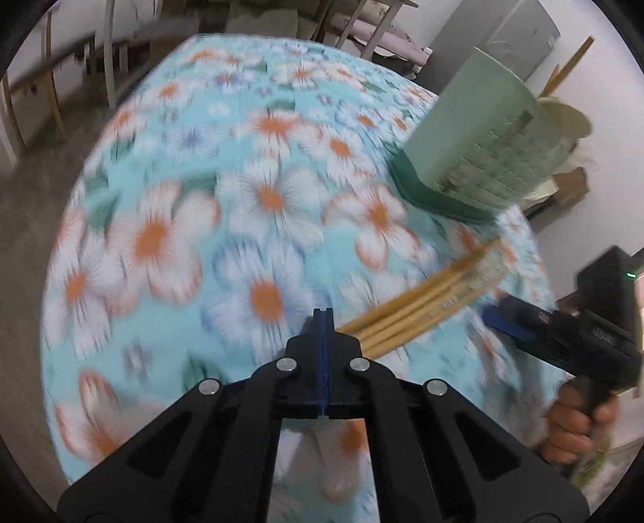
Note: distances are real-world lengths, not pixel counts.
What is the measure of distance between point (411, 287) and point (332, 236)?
0.198ft

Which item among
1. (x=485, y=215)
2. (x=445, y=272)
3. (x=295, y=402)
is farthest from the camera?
(x=485, y=215)

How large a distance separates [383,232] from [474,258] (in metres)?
0.107

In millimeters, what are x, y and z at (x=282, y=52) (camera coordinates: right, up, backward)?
(-53, 264, -238)

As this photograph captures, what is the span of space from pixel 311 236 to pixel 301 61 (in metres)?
0.251

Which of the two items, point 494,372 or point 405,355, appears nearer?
point 405,355

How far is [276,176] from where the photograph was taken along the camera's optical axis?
13.5cm

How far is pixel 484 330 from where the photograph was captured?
0.541 feet

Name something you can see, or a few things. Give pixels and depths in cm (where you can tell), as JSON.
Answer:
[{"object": "upright stick", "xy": [573, 61]}, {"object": "chopsticks", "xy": [423, 302], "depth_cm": 14.7}, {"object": "pale wooden spoon", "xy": [568, 117]}, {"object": "holder", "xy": [483, 160], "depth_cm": 15.5}, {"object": "grey fridge", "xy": [523, 36]}]

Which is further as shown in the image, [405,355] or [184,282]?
[405,355]

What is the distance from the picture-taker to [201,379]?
0.279 feet

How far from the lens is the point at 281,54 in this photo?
0.236 metres

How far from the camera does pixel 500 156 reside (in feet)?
0.483

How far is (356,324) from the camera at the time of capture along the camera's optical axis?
0.125m

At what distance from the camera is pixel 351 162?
0.171 meters

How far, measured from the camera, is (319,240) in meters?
0.139

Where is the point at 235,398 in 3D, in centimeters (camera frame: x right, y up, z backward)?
(-2.8, -4.6, -6.7)
